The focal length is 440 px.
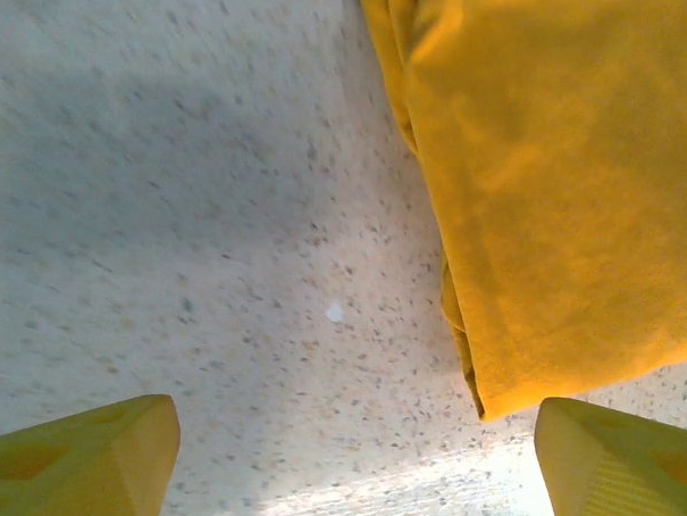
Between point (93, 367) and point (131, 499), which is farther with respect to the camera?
point (93, 367)

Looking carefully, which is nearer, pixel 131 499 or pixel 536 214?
pixel 131 499

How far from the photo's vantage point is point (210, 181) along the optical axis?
191 mm

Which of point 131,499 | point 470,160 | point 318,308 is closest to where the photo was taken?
point 131,499

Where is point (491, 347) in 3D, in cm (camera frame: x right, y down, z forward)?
(5.8, 3.5, 17.1)

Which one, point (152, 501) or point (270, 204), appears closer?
point (152, 501)

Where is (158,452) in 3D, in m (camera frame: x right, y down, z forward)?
(-0.036, 0.038, 0.086)

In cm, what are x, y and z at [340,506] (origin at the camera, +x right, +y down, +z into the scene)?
(-0.1, 11.0, 19.5)

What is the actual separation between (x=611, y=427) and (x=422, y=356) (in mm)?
125

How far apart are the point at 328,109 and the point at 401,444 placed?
152 mm

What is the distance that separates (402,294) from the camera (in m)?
0.196

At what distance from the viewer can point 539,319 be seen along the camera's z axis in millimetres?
172

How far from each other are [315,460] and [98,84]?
18.7cm

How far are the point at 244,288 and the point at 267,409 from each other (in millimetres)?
54

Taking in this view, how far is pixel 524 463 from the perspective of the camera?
0.203m

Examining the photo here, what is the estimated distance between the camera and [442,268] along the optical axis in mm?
195

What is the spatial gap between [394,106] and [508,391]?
4.91 inches

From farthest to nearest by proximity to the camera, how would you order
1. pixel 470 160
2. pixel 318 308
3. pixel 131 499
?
pixel 318 308, pixel 470 160, pixel 131 499

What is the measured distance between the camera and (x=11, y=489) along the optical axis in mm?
59

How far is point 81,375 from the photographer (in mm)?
185

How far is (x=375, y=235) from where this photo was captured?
19.5cm

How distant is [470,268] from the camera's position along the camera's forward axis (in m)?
0.173

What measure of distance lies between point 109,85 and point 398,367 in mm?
174
